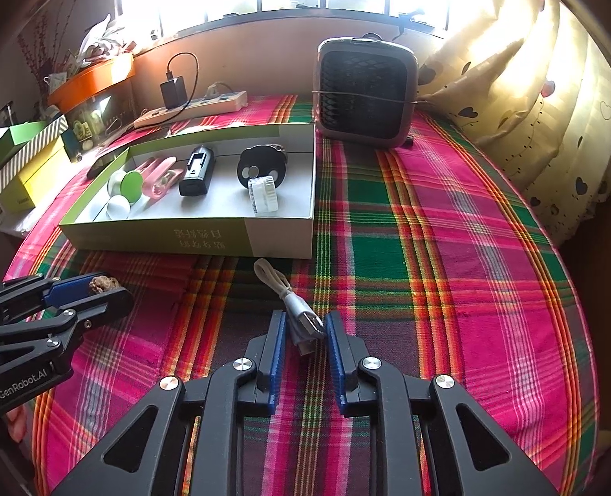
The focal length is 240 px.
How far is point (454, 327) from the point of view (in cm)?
12.2

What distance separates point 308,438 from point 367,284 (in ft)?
0.31

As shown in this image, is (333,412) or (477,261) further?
(477,261)

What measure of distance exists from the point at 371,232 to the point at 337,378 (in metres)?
0.12

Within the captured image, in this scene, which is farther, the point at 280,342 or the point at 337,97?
the point at 337,97

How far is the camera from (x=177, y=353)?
11.3 centimetres

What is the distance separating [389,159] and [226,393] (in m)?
0.26

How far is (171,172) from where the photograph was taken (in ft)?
0.69

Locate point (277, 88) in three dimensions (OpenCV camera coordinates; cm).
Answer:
(-6.3, -37.2, 47.3)

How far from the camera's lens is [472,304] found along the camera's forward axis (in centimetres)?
13.1

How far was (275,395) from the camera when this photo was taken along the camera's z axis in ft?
0.22

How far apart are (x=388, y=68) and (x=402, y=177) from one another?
0.12m

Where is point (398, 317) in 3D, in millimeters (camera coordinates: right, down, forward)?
(54, 40, 128)

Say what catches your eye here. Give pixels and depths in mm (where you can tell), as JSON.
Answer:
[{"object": "short grey USB cable", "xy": [274, 280]}, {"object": "curtain", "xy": [521, 92]}, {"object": "walnut", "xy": [103, 284], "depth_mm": 112}]

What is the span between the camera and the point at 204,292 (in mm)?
140

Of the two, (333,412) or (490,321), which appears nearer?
(333,412)

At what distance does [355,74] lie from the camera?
0.673ft

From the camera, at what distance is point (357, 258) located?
0.512 ft
